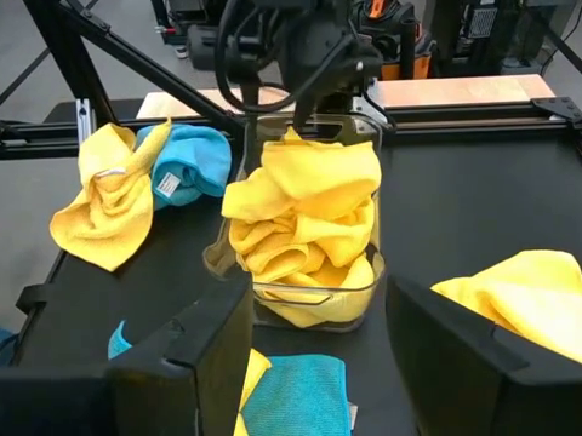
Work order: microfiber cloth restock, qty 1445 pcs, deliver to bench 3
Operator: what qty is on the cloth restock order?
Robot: 1445 pcs
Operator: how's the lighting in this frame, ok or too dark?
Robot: The lighting is fine, bright and even enough to see the work surface clearly.
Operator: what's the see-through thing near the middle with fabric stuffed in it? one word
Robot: Bin
Operator: What's the camera's distance to the point at [292, 233] in cm? Digits only.
Robot: 38.0
Operator: From the camera's point of view, is the point at [329, 59] more than 10 centimetres away? Yes or no?
Robot: yes
Operator: For the yellow towels at [302, 230] and the point at [147, 279], whose distance to the camera is larger?
Robot: point at [147, 279]
Operator: Need depth of the point at [509, 105] from the camera. Measure in cm. Digits only.
Robot: 63.3
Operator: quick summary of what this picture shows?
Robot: A wrist or gripper camera looks over a black work surface with yellow and blue cloths on it, some of them piled in a clear bin, with robotic equipment behind.
